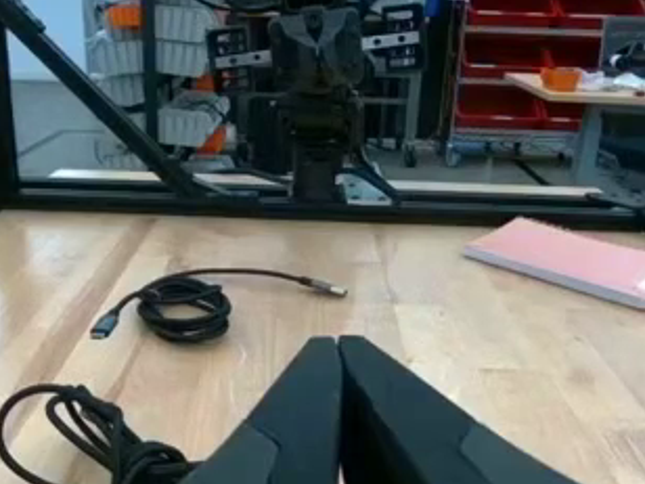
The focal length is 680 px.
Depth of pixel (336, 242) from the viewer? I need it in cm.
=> 68.2 centimetres
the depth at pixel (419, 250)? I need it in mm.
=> 668 millimetres
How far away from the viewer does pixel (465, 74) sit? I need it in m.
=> 4.488 metres
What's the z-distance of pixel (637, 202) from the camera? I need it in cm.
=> 77.9 centimetres
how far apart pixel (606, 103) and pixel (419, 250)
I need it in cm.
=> 204.4 centimetres
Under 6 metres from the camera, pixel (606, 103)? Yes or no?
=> yes
